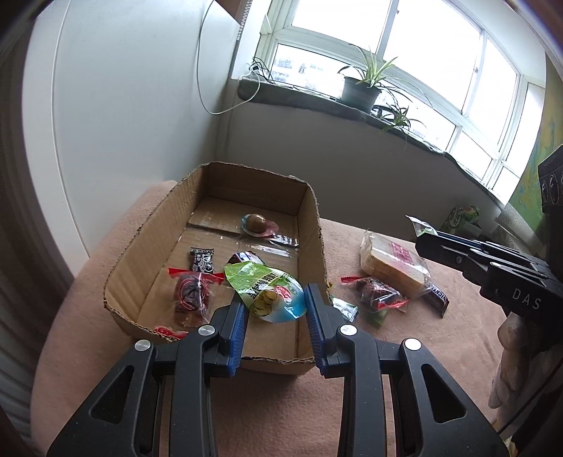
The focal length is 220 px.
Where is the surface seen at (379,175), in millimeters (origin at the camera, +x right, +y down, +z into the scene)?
(393, -224, 750)

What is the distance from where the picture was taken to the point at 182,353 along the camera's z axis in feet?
0.21

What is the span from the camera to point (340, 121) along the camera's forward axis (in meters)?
0.64

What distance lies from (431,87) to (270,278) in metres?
1.90

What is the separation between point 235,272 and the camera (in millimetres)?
116

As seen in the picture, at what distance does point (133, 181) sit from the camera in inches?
11.04

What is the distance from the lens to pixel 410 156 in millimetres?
686

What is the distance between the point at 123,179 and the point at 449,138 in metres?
2.10

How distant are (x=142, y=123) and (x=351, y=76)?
72.5cm

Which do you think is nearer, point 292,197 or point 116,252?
point 116,252

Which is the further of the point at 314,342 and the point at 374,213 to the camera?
the point at 374,213

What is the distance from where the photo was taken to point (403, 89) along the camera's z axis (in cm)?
110.0

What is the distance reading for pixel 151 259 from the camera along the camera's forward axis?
191 mm

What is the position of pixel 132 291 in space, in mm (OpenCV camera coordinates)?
(-129, 51, 156)

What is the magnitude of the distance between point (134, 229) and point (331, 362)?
289 mm

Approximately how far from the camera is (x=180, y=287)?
0.552 ft

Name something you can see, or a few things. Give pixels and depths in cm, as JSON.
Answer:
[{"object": "cardboard box", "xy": [155, 225], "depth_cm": 19.6}, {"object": "small black packet", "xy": [202, 258], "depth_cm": 22.8}, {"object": "brown sweet", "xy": [256, 223], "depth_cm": 28.5}, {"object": "red-wrapped snack", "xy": [192, 291], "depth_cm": 16.3}]

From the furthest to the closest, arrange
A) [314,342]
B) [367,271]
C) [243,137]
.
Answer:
[243,137] → [367,271] → [314,342]
